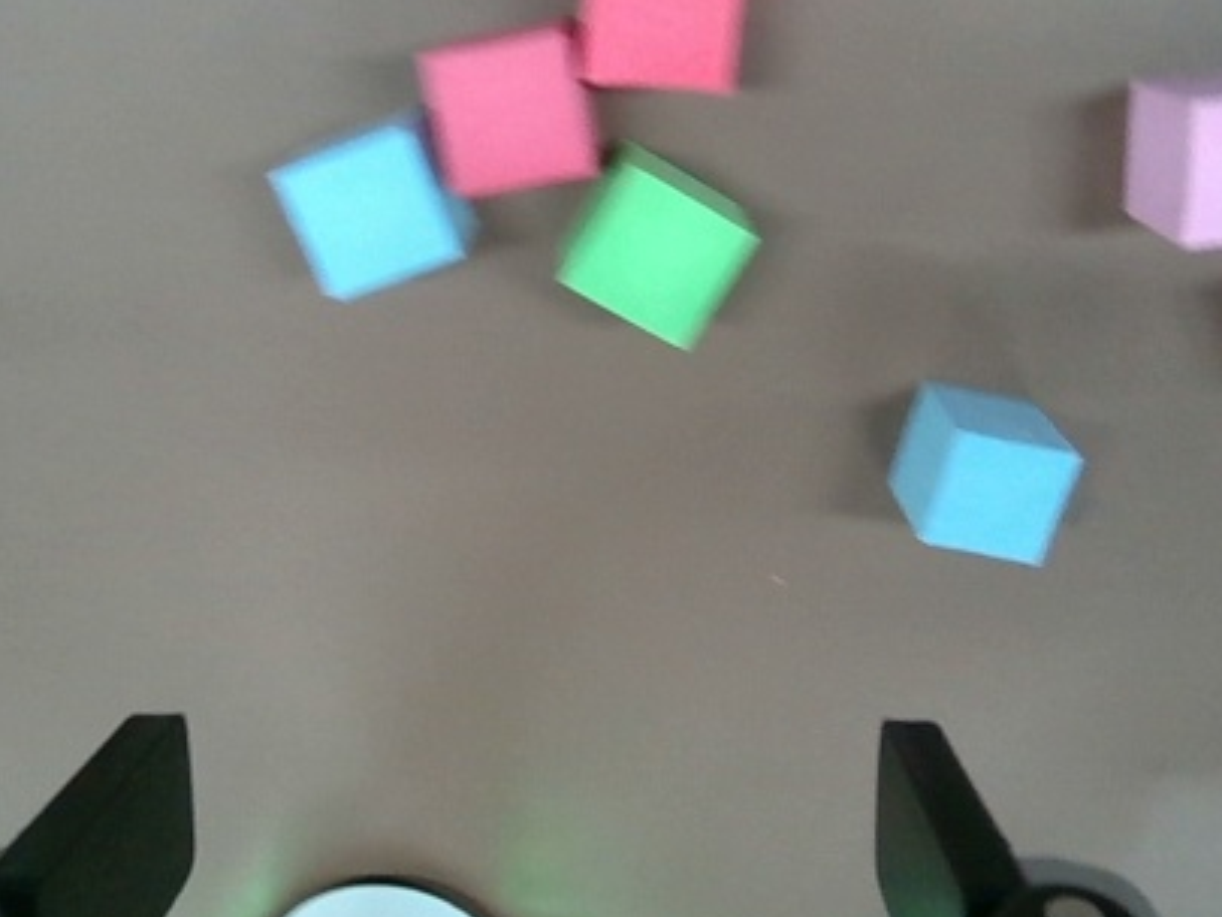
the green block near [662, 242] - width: 2.8 inches
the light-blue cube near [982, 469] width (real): 3.3 inches
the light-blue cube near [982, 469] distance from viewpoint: 21.2 inches
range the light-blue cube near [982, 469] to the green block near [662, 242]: 7.2 inches
